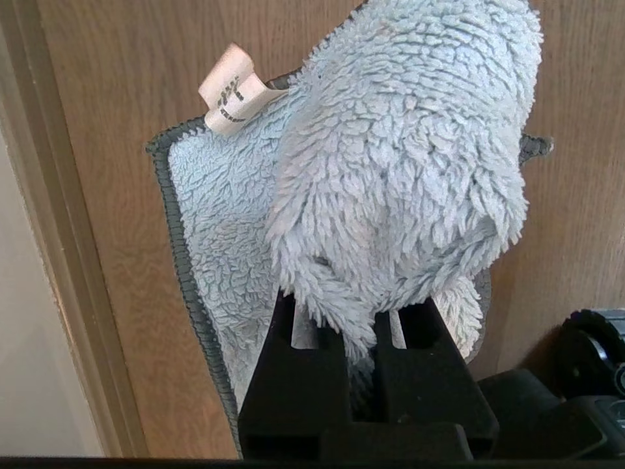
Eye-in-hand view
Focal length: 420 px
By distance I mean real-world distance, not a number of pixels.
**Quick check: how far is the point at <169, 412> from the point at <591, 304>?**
0.581 m

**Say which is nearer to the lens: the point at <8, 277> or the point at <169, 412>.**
the point at <8, 277>

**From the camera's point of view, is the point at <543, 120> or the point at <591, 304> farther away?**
the point at <591, 304>

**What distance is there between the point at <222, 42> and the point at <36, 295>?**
0.307 m

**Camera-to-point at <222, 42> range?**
0.410 m

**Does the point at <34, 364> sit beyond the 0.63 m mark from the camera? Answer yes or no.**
no

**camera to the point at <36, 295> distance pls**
0.411 m

